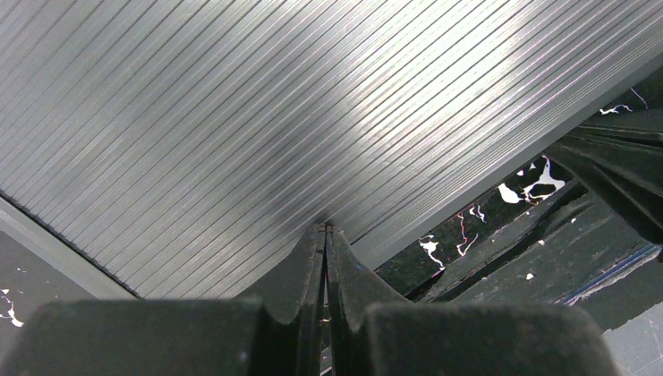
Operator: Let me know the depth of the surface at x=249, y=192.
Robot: 6.9 in
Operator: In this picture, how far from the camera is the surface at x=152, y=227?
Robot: 7.1 in
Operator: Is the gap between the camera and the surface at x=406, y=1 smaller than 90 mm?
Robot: Nope
